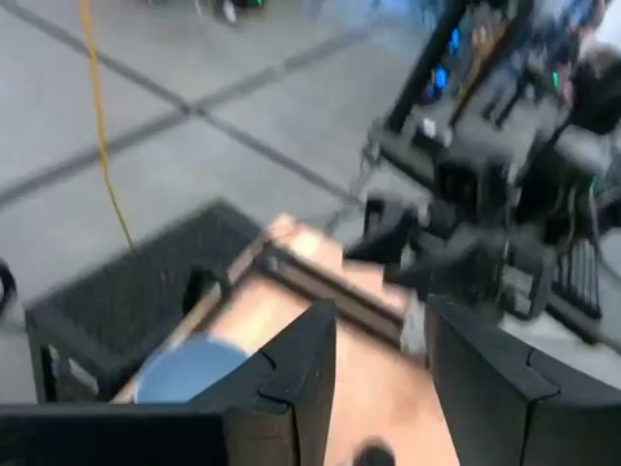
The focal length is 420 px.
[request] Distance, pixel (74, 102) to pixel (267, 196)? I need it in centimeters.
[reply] 115 cm
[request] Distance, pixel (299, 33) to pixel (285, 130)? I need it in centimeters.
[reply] 224 cm
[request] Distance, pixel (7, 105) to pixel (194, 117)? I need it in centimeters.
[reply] 93 cm
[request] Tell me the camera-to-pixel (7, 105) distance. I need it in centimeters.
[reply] 213 cm
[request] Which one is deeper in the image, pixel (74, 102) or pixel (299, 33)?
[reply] pixel (299, 33)
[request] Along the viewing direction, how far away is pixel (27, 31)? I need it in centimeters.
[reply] 269 cm
